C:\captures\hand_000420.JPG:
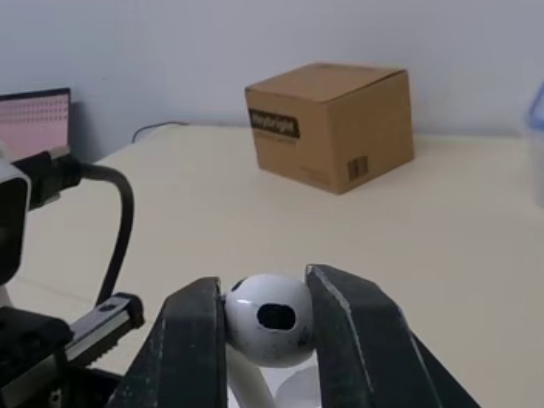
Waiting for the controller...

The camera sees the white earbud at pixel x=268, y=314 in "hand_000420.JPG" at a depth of 0.095 m.
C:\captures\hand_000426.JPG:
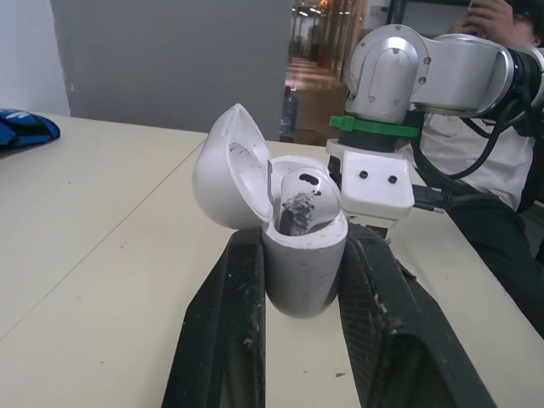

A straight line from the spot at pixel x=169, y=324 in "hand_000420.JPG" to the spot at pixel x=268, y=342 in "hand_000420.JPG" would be 0.021 m long.
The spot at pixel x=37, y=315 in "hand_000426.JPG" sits 0.233 m from the camera.
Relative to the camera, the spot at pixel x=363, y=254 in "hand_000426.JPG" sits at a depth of 0.071 m.
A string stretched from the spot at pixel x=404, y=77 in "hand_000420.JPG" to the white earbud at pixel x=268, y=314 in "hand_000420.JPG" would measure 0.536 m.
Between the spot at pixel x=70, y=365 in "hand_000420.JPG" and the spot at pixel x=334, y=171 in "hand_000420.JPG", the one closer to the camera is the spot at pixel x=70, y=365 in "hand_000420.JPG".
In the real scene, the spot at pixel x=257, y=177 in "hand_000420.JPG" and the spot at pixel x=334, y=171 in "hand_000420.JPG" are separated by 0.116 m, point to point.
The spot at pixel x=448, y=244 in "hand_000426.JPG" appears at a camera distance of 0.361 m.
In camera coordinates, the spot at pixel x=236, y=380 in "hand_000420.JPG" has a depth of 0.109 m.
